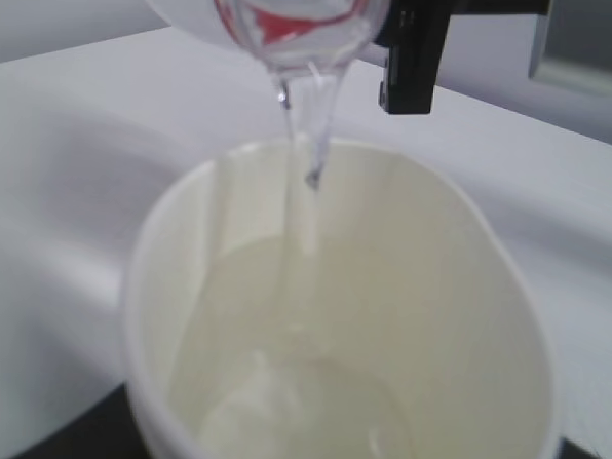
Which is nearer to us in this shot, pixel (606, 418) or pixel (243, 98)?
Pixel (606, 418)

Is pixel (3, 97) or is pixel (446, 144) the farther one from the camera?
Pixel (446, 144)

Taking depth into account, what's the distance between pixel (606, 418) and pixel (571, 199)?
9.3 inches

Work out whether pixel (7, 262) or pixel (571, 199) is the more distant one.
Pixel (571, 199)

